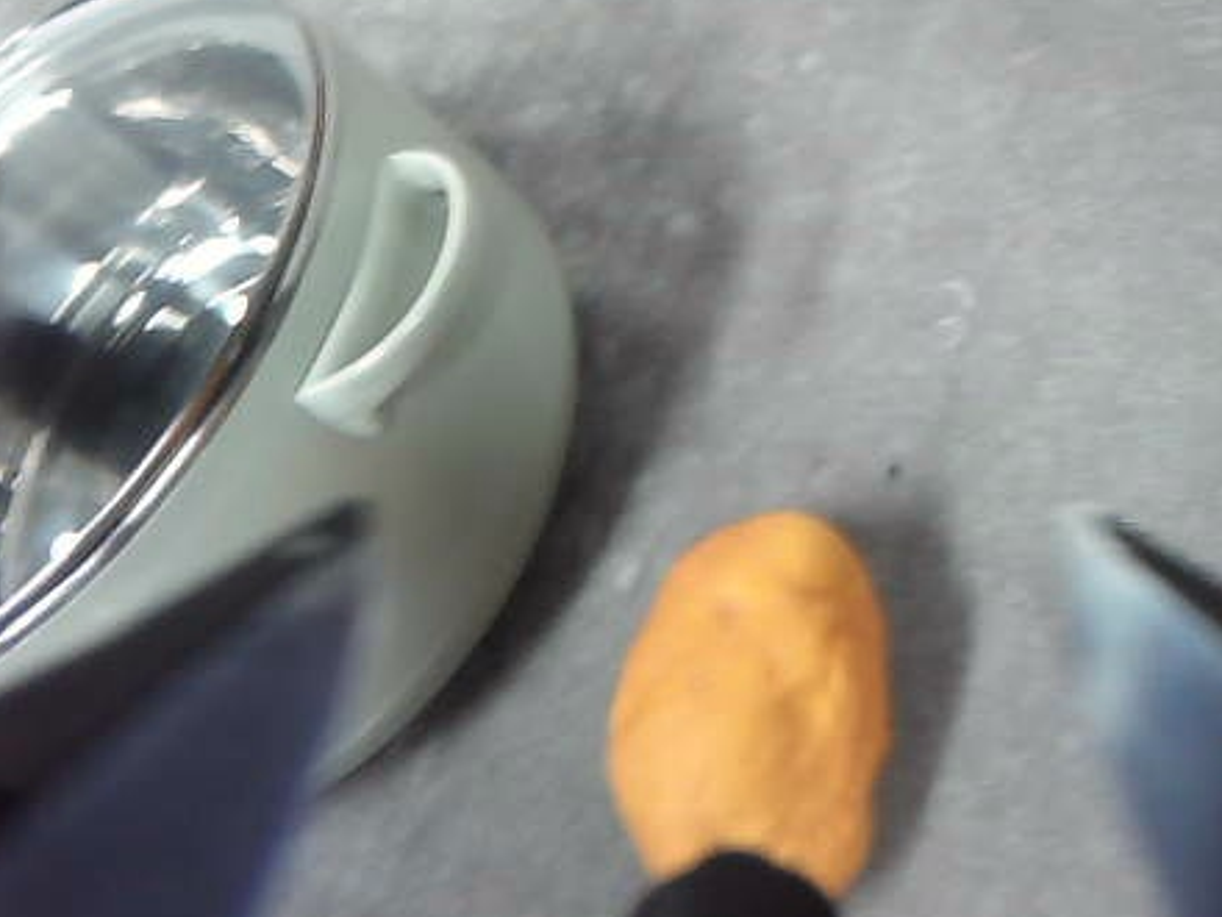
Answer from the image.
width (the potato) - 0.065 meters.
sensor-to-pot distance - 0.344 meters.
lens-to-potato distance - 0.281 meters.
